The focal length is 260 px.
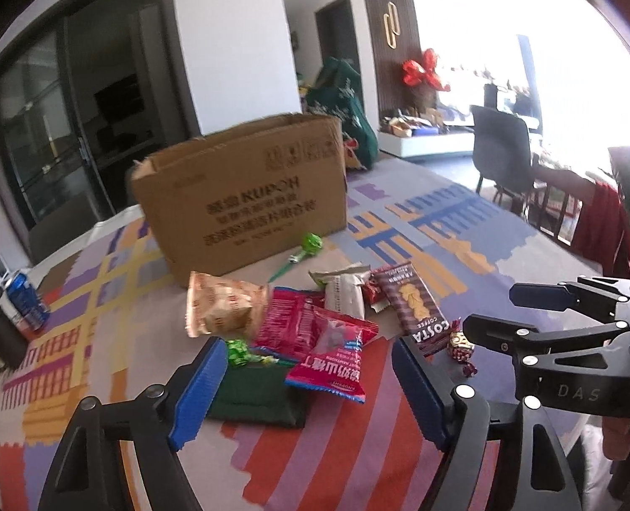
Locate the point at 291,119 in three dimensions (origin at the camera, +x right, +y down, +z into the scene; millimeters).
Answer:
(-35, -213, 363)

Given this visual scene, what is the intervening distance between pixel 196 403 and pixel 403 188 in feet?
1.492

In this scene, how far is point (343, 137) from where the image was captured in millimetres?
462

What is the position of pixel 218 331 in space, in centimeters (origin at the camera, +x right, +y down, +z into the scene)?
(-9.1, 7.1, 22.4)

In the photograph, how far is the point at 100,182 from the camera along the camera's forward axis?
1147 mm

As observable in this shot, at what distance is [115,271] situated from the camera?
350 millimetres

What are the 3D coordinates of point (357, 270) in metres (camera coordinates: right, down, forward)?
(0.038, 0.013, 0.230)

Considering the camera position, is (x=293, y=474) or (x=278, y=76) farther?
(x=278, y=76)

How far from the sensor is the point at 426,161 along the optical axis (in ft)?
8.392

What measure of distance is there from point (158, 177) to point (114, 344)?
7.98 inches

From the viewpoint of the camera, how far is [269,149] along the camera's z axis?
24.1 centimetres

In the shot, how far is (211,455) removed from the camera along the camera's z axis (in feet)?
0.449

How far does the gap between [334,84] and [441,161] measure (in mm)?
2669

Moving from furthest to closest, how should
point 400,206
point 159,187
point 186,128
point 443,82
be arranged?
1. point 443,82
2. point 186,128
3. point 400,206
4. point 159,187

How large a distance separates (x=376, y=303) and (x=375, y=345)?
0.039m

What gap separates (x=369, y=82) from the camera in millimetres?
2226

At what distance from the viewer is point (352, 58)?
96.79 inches

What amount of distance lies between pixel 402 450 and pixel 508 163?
1.455 metres

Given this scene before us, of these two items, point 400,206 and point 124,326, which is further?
point 400,206

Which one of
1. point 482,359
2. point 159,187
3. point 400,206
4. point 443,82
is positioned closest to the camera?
point 482,359

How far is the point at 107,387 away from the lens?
0.588 feet

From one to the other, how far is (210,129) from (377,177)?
3.836ft

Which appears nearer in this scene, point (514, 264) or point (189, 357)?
point (189, 357)
